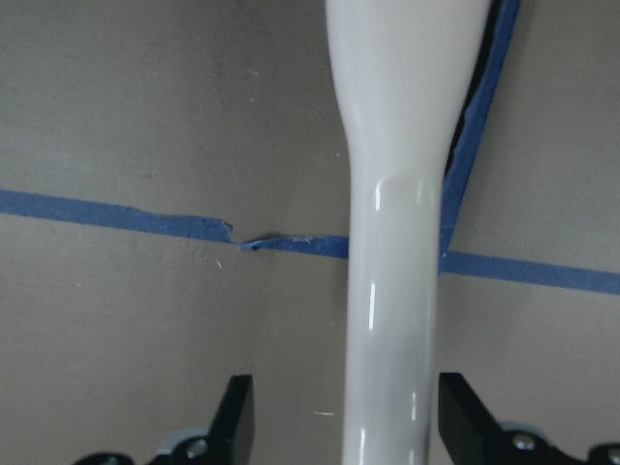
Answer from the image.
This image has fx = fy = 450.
From the fingertips, the distance to the brush handle @ column 403, row 53 comes to 4.6 inches.
